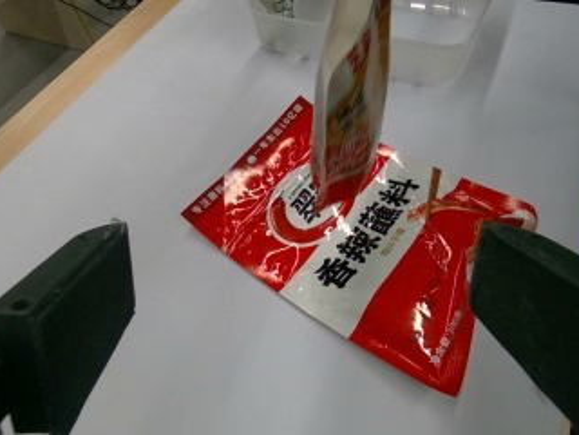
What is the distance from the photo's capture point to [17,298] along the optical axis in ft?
0.195

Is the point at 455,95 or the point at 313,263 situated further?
the point at 455,95

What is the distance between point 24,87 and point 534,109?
1693 millimetres

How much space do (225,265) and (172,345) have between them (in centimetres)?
6.8

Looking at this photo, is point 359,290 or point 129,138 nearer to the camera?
point 359,290

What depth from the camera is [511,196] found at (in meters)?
0.289

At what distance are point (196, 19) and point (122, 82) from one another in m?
0.135

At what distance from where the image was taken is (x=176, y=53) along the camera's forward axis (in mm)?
453

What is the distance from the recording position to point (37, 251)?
12.43 inches

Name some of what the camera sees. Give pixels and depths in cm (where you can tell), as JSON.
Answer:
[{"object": "red packet", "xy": [380, 263], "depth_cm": 27.5}, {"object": "hanging pouch", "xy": [350, 91]}]

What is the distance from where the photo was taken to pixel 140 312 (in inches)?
11.05

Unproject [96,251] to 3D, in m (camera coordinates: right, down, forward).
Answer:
(-0.039, 0.007, 0.076)

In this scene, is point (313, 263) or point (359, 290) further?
point (313, 263)

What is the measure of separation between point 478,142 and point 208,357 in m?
0.278

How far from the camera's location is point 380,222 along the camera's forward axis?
0.987 feet

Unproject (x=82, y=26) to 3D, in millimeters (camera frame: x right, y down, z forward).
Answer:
(-786, -726, 1416)

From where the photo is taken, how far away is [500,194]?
11.47 inches

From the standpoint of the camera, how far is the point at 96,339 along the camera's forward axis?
7.4cm
